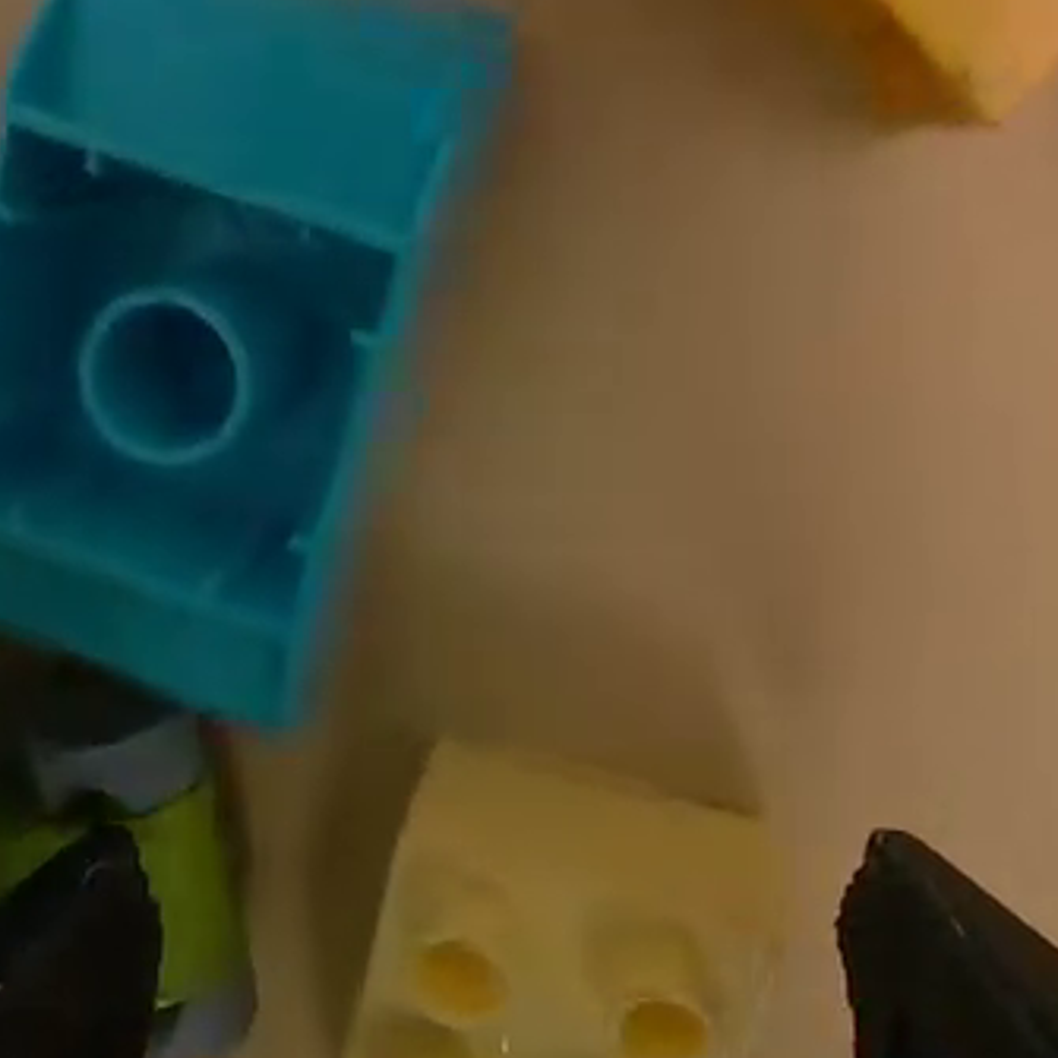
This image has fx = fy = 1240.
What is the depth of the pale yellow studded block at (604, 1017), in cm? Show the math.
True size ≈ 3.0 cm
Opposite edges: (370, 960), (732, 1049)
Size in the image = √((732 − 370)² + (1049 − 960)²) = 373 px
Depth = focal length × true size ÷ size in the image = 1240 × 3.0 ÷ 373 = 10.0 cm
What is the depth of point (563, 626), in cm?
11.4
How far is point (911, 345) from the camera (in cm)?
10.2
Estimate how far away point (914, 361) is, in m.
0.102
